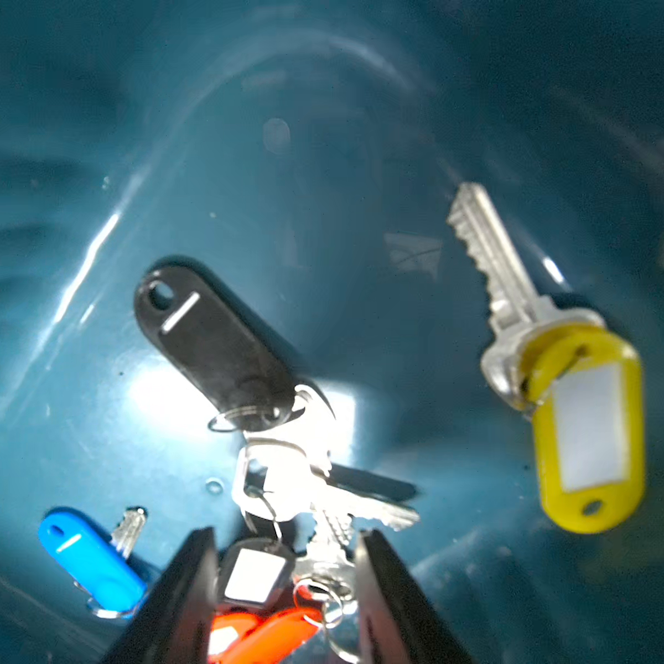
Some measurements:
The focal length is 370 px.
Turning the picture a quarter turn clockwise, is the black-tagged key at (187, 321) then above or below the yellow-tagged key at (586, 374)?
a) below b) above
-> b) above
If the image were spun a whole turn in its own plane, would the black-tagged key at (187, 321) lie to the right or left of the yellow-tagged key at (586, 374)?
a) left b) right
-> a) left
